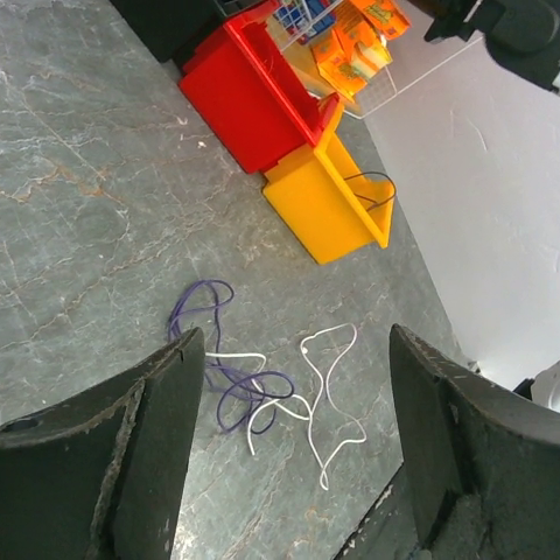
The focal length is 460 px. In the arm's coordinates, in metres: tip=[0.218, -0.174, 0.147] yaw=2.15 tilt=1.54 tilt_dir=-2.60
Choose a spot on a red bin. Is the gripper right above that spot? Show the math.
Red bin: pixel (239, 82)
Spot straight below the gripper: (72, 436)
Error right in the image ≈ 0.025 m
Error up in the image ≈ 0.291 m
Image right, in the arm's axes = (cos(yaw), sin(yaw)) = (cos(2.15), sin(2.15)) = (-0.547, 0.837)
Image up, in the arm's axes = (-sin(yaw), cos(yaw)) = (-0.837, -0.547)
Move = error right * image right + error up * image up = 0.025 * (-0.547, 0.837) + 0.291 * (-0.837, -0.547) = (-0.257, -0.138) m
Goal = tip + move = (0.218, -0.174) + (-0.257, -0.138) = (-0.039, -0.312) m
Length of the move = sqrt((-0.257)^2 + (-0.138)^2) = 0.292 m
Lined up (within 0.02 m)? 0.292 >= 0.02, so no
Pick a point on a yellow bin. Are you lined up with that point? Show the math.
Yellow bin: pixel (322, 207)
Spot straight below the gripper: (72, 436)
Error right in the image ≈ 0.150 m
Error up in the image ≈ 0.248 m
Image right, in the arm's axes = (cos(yaw), sin(yaw)) = (cos(2.15), sin(2.15)) = (-0.547, 0.837)
Image up, in the arm's axes = (-sin(yaw), cos(yaw)) = (-0.837, -0.547)
Move = error right * image right + error up * image up = 0.150 * (-0.547, 0.837) + 0.248 * (-0.837, -0.547) = (-0.290, -0.010) m
Goal = tip + move = (0.218, -0.174) + (-0.290, -0.010) = (-0.072, -0.184) m
Length of the move = sqrt((-0.290)^2 + (-0.010)^2) = 0.290 m
Lined up (within 0.02 m)? 0.290 >= 0.02, so no
